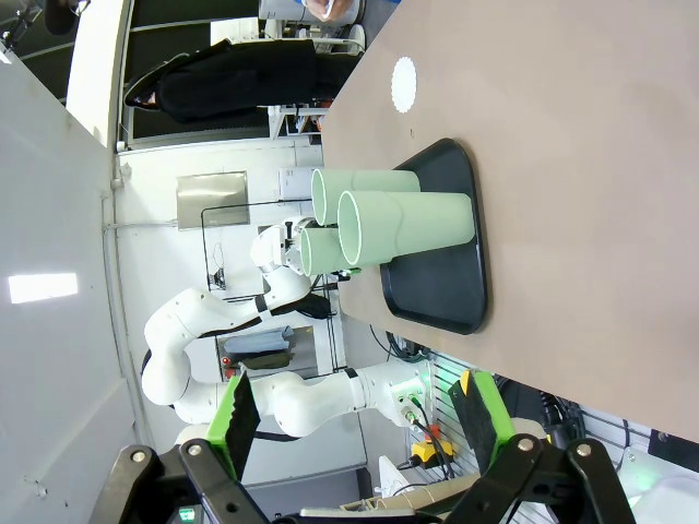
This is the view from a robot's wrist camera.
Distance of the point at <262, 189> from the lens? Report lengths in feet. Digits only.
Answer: 14.2
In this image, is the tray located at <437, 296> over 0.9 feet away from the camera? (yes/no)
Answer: Yes
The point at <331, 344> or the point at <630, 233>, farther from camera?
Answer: point at <331, 344>
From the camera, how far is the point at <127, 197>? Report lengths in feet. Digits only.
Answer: 12.7
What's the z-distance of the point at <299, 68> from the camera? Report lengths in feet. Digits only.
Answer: 7.1
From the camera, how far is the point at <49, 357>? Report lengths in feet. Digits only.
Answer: 6.9
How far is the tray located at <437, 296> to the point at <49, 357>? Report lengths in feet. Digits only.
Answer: 8.9
